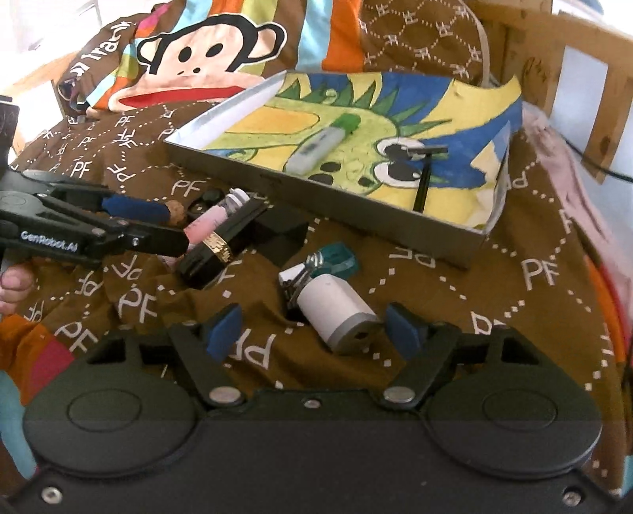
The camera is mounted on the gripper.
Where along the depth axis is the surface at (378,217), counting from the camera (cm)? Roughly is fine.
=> Around 22cm.
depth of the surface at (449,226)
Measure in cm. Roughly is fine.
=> Looks like 19cm.
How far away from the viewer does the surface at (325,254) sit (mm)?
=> Approximately 196mm.
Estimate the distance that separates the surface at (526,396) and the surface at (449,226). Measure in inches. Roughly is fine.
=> 6in
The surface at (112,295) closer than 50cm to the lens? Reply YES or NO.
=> YES
